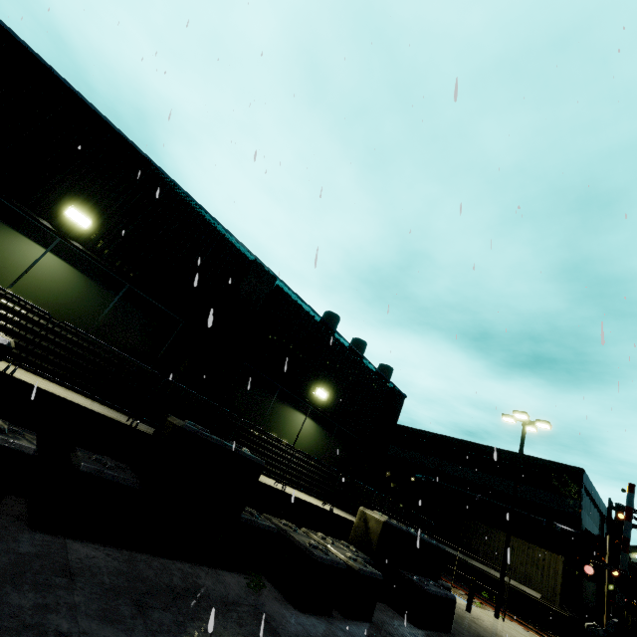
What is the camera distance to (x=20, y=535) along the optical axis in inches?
149

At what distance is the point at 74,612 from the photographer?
3039 mm

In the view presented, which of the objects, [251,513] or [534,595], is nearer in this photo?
[251,513]

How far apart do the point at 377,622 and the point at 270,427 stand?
200 inches

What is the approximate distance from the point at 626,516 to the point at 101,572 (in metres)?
19.9

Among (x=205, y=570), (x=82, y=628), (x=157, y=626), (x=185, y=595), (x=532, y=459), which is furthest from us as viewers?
(x=532, y=459)

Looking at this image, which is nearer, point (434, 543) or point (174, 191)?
point (174, 191)

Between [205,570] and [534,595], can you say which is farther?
[534,595]

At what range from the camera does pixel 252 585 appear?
213 inches

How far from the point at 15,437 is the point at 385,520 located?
27.5ft

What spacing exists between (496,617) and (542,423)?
382 inches

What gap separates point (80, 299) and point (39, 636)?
19.0 ft

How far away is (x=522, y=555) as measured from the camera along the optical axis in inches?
811

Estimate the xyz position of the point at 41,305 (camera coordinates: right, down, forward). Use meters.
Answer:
(-5.49, -0.27, 6.30)

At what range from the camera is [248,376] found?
9.24 metres

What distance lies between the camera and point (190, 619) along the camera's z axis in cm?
379

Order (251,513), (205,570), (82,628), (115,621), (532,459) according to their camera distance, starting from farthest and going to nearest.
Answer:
(532,459) > (251,513) > (205,570) > (115,621) > (82,628)

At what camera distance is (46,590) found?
3139mm

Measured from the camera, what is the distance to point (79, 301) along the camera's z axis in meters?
6.70

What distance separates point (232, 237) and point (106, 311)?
3.53 meters

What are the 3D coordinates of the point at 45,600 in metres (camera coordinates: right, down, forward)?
(-2.58, 2.67, 3.01)

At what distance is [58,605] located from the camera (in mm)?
3029

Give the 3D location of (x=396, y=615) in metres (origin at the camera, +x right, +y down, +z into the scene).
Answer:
(1.94, 7.36, 7.89)
